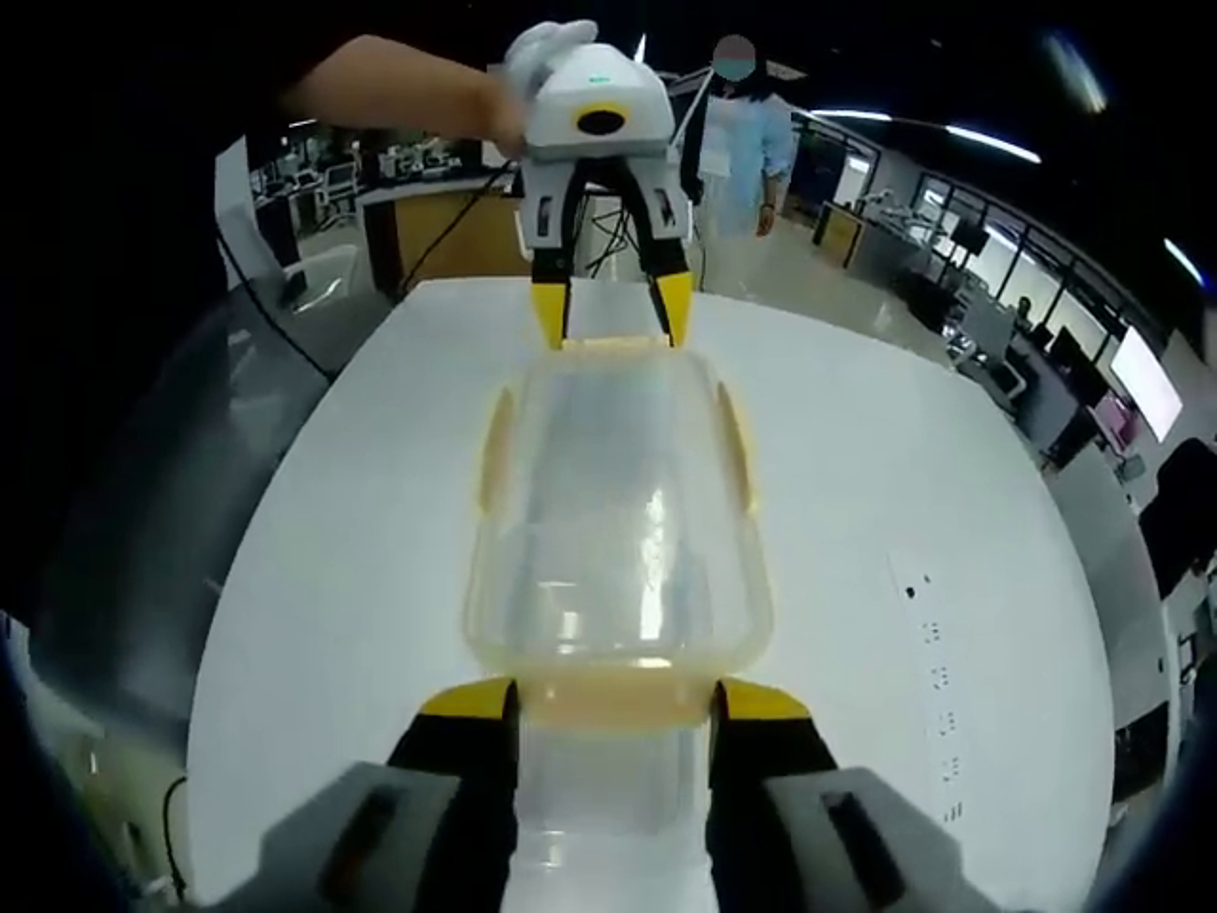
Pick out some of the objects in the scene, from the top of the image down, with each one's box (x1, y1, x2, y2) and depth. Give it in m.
1. wooden desk: [357, 177, 531, 299], 1.469 m
2. wooden desk: [814, 204, 863, 268], 3.531 m

